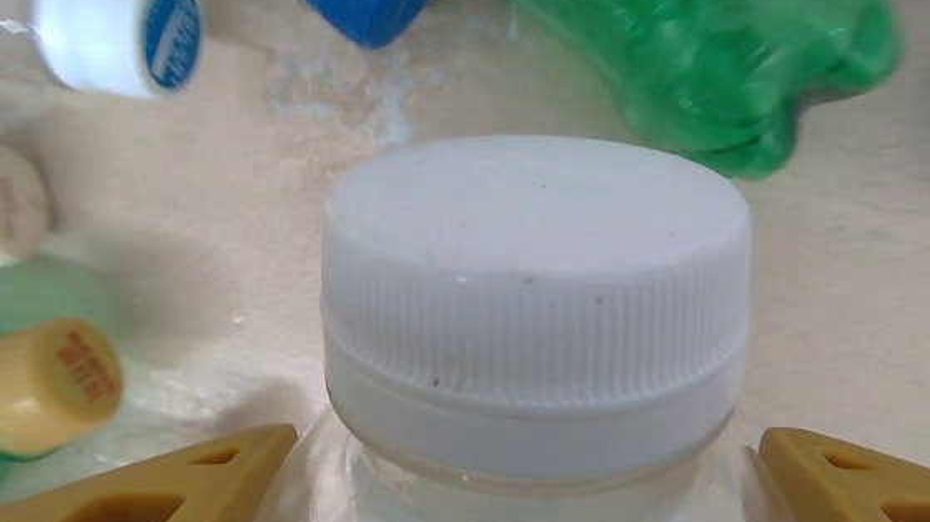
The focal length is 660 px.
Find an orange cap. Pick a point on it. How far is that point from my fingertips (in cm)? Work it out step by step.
Where the fingertips would meet: at (533, 460), depth ≈ 9.4 cm
Orange cap: at (60, 373), depth ≈ 15.4 cm
Forward = object depth - fingertip depth = 15.4 - 9.4 = 6.0 cm
Right of the fingertips ≈ -11.1 cm
Down from the fingertips ≈ 0.1 cm
Straight-line distance = sqrt(forward^2 + right^2 + down^2) = sqrt(6.0^2 + (-11.1)^2 + 0.1^2) = 12.6 cm
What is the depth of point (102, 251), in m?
0.187
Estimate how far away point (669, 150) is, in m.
0.152
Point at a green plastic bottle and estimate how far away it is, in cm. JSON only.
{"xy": [726, 7], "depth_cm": 12.8}
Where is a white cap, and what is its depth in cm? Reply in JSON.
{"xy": [534, 295], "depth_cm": 5.9}
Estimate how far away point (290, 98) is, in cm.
18.2
